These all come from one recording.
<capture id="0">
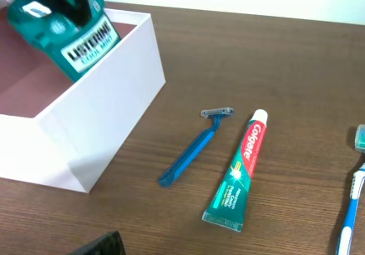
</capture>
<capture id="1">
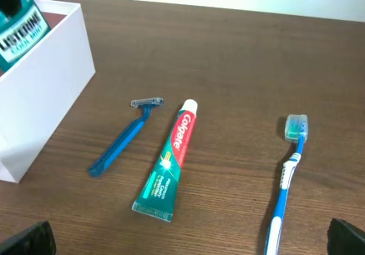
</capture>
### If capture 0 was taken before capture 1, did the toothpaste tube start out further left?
no

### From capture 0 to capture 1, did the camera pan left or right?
right

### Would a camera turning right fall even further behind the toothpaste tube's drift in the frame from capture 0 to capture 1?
yes

